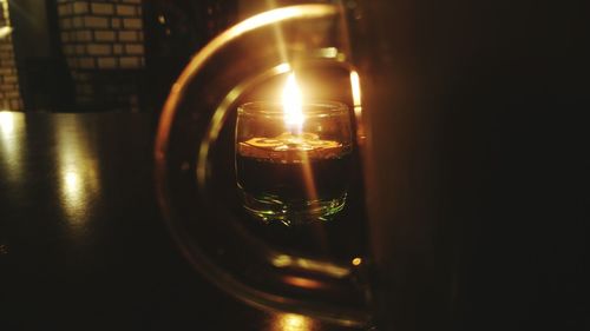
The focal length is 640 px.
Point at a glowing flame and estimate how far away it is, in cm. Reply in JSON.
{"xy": [293, 104], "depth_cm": 34.6}
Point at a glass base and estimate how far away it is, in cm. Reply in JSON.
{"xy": [292, 209], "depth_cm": 35.2}
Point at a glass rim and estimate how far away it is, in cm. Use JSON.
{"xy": [280, 112], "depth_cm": 36.0}
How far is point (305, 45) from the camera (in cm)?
24.7
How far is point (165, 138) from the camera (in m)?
0.253
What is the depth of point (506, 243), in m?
0.223
